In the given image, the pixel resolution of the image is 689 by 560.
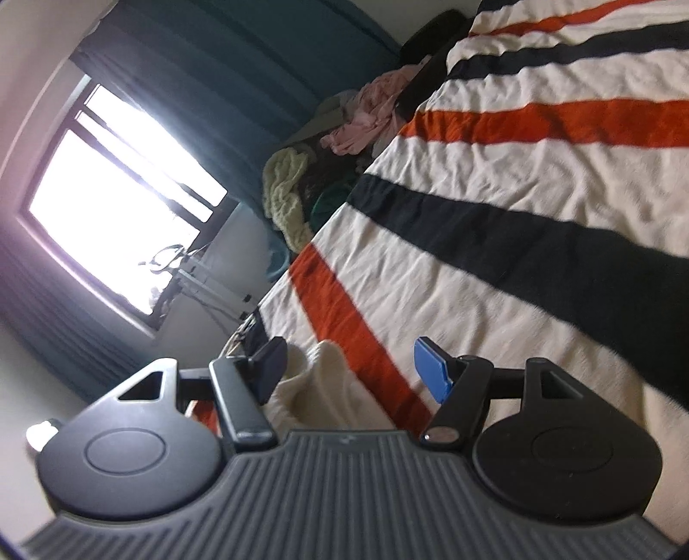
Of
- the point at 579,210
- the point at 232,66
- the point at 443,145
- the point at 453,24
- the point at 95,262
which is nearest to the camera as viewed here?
the point at 579,210

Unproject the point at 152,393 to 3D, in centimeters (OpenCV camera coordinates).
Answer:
(-5.6, 3.5, 7.4)

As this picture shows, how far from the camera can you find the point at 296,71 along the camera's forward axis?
157.9 centimetres

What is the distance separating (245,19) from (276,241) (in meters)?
1.39

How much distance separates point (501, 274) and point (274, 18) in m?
2.00

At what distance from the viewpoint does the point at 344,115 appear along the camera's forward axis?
1410 mm

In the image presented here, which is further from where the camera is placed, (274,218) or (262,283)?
(262,283)

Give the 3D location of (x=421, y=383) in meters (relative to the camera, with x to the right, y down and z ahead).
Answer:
(0.060, 0.097, 0.258)

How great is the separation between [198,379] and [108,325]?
7.241 ft

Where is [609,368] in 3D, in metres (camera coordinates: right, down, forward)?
(0.153, 0.059, 0.138)

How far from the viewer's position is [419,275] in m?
0.37

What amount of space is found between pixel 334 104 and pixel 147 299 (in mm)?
1677

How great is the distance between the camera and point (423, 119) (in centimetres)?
64.2

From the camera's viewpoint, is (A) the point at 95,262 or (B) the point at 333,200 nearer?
(B) the point at 333,200

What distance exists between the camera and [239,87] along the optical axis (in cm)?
151.4

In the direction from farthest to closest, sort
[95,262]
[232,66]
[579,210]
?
1. [95,262]
2. [232,66]
3. [579,210]

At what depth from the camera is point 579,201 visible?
0.23 metres

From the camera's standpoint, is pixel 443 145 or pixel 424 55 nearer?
pixel 443 145

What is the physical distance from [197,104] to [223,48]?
38.2 cm

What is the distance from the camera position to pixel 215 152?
1.55 m

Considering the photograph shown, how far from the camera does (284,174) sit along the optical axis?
4.860 feet

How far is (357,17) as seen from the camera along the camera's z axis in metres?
1.56

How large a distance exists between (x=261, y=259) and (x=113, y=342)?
3.753 ft
